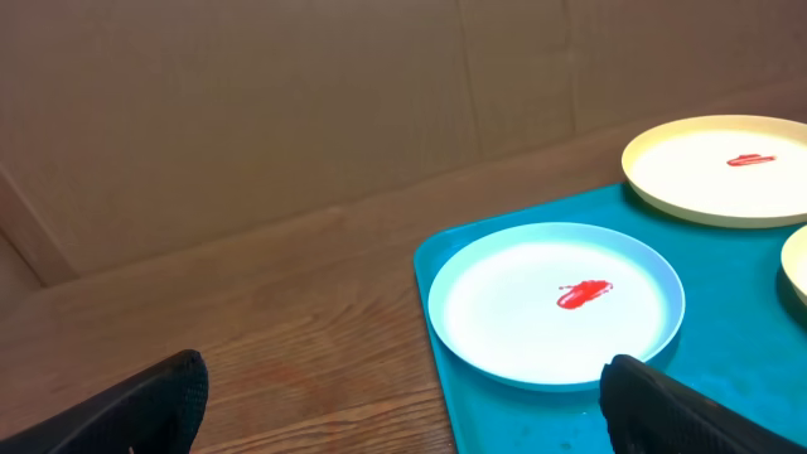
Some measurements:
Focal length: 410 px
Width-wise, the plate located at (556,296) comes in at 18.0 centimetres.
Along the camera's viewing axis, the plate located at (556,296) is 33.0 centimetres out.
